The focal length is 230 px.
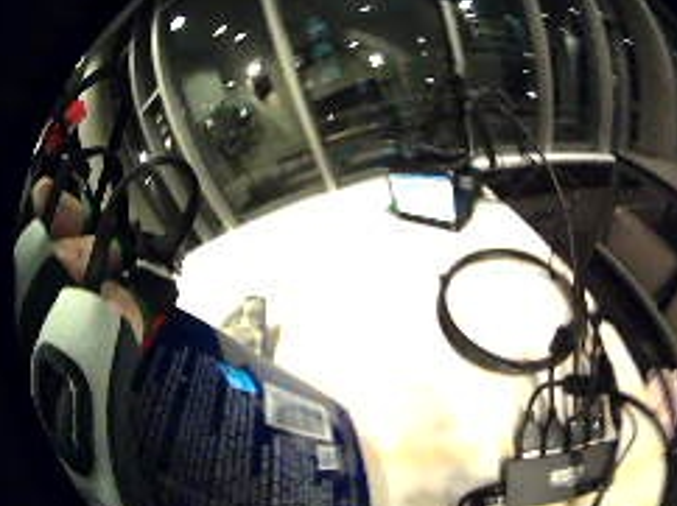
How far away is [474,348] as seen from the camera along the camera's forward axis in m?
0.16

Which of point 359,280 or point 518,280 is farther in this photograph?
point 359,280

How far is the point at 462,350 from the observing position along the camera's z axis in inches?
6.59

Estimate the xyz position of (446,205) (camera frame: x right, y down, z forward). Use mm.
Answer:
(144, -66, 282)

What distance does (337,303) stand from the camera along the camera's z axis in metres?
0.27

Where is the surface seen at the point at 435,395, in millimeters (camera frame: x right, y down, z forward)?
(73, 115, 148)

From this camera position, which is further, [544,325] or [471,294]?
[471,294]

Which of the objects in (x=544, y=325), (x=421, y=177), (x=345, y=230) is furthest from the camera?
(x=345, y=230)

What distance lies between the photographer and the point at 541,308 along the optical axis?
157 mm

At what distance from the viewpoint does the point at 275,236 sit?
510mm

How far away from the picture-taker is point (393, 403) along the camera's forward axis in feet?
0.51

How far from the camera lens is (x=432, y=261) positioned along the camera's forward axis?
272 millimetres

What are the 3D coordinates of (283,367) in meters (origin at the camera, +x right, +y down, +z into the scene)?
(-0.062, 0.120, 0.222)

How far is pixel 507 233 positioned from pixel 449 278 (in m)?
0.13

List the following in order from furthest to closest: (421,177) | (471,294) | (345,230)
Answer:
1. (345,230)
2. (421,177)
3. (471,294)

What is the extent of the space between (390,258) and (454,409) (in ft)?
0.68

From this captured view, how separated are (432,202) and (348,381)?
0.25 metres

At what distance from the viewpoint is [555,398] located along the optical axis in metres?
0.09

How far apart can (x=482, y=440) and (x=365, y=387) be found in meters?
0.11

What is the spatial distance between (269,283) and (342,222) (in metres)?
0.18

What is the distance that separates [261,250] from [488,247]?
42.2 centimetres

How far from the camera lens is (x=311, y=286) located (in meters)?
0.32
